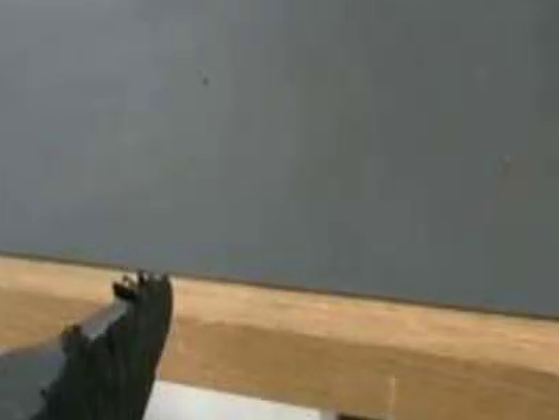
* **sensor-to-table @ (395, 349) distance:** 21.3 cm
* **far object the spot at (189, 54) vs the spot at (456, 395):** the spot at (189, 54)
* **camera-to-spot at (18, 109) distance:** 39.3 cm
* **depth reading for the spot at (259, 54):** 40.5 cm
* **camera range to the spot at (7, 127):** 37.5 cm
